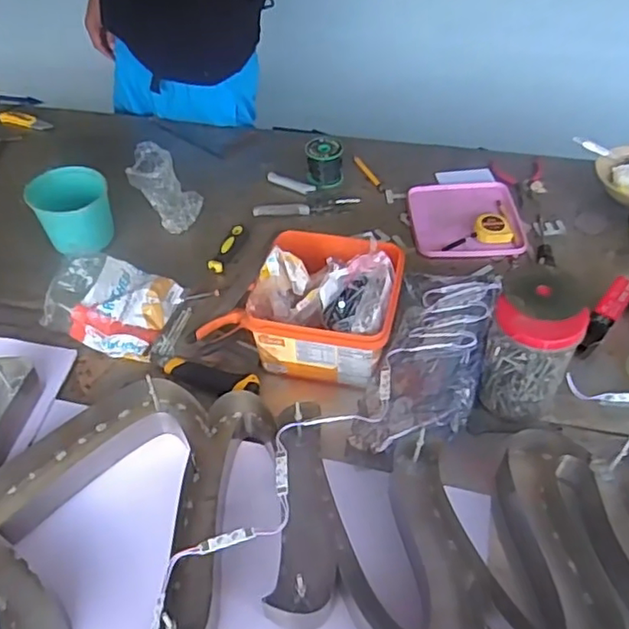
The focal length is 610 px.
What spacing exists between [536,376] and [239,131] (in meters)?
0.900

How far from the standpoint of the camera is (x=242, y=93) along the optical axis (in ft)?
4.237

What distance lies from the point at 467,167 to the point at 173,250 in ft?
1.976

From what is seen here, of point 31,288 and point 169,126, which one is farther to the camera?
point 169,126

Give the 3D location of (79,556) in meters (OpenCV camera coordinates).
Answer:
(-0.270, 0.279, 0.696)

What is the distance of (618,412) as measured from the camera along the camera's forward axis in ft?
2.620

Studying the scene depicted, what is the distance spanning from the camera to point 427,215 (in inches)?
42.51

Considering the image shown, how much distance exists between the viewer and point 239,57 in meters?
1.229

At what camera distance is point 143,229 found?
1.085 m

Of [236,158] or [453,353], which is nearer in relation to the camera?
[453,353]

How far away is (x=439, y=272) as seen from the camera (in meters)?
0.965

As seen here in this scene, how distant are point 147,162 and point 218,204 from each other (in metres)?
0.152

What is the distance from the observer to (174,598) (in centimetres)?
65.2

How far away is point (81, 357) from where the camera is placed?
892 millimetres

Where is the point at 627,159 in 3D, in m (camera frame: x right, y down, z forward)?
(0.588, -0.291, 1.135)

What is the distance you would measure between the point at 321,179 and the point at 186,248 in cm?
30.4

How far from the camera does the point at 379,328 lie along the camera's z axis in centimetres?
77.0

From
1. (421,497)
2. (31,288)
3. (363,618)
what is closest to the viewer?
(363,618)

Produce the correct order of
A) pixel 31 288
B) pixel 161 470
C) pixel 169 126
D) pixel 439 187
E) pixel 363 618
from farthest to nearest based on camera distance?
pixel 169 126
pixel 439 187
pixel 31 288
pixel 161 470
pixel 363 618

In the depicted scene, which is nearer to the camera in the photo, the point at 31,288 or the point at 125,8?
the point at 31,288

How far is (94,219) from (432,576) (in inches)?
29.03

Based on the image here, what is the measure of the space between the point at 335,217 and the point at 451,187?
0.738 feet

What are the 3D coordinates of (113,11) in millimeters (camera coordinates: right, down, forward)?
(-407, -615, 1226)
